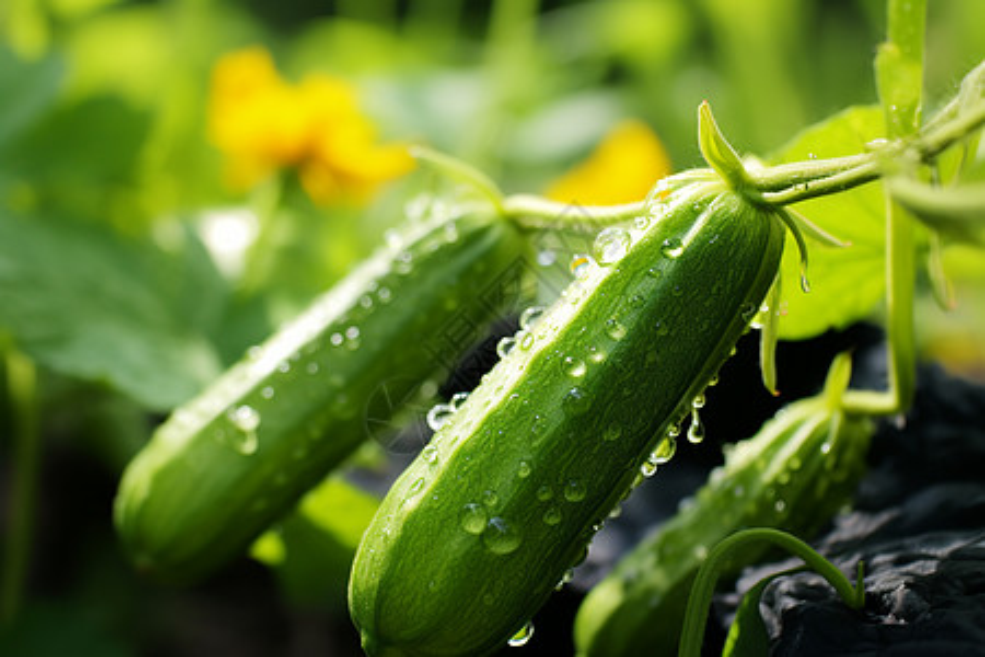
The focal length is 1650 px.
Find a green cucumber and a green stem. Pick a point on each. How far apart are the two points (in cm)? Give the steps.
Green cucumber: at (311, 393), depth ~ 31.9 cm
Green stem: at (568, 213), depth ~ 30.9 cm
Gap across the image ~ 6.0 cm
Depth gap = 31.9 - 30.9 = 1.0 cm
Total distance = sqrt(gap across the image**2 + depth gap**2) = sqrt(6.0**2 + 1.0**2) = 6.1 cm
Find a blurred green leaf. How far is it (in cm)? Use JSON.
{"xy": [841, 220], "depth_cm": 31.2}
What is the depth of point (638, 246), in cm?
27.3
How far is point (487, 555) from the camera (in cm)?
26.2
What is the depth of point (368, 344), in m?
0.32
